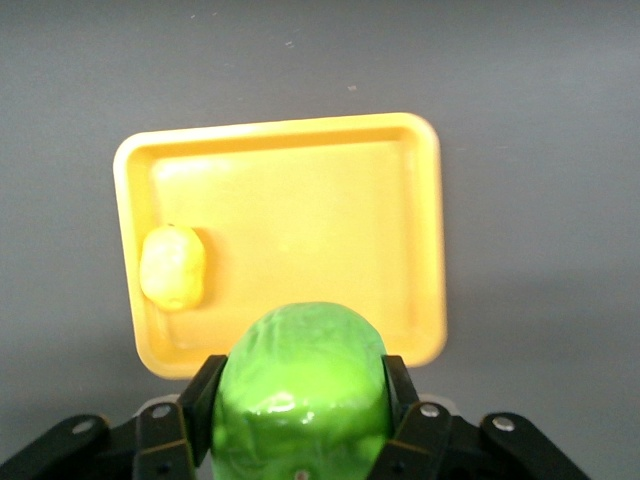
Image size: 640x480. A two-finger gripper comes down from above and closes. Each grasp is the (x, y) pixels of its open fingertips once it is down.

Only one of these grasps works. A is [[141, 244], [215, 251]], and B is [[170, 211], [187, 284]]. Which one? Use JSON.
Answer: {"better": "A", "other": "finger_hits_object"}

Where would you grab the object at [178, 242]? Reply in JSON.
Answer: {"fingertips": [[136, 263], [219, 256]]}

